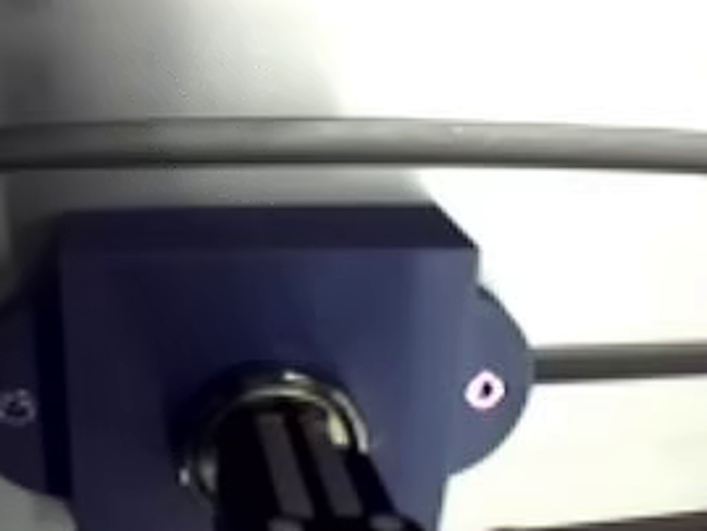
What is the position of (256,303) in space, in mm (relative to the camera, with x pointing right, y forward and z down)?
(-17, 176, 7)

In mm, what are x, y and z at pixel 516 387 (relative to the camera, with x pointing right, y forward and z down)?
(35, 213, 25)

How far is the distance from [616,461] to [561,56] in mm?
101

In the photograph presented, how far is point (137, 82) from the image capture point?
180 mm

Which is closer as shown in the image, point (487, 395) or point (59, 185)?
point (59, 185)

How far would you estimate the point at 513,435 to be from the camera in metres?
0.230

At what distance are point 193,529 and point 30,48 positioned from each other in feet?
0.313

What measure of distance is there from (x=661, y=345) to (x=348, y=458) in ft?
0.348

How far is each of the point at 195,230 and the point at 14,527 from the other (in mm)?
84

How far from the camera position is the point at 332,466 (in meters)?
0.157

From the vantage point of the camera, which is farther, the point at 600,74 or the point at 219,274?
the point at 600,74

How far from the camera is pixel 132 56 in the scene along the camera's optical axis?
0.178 metres

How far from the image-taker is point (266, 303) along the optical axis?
176mm

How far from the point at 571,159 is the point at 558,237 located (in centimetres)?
1.7

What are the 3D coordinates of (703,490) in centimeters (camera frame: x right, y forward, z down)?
(9.5, 25.2, 5.6)

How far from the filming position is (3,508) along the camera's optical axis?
0.677ft

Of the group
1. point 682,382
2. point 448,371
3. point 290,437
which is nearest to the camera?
point 290,437

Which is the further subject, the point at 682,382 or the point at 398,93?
the point at 682,382

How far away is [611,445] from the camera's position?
0.782ft

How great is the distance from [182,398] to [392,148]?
0.215ft

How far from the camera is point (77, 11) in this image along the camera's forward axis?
0.172 m

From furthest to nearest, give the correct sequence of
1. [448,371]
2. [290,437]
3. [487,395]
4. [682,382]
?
[682,382] > [487,395] > [448,371] > [290,437]

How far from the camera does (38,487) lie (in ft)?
0.635
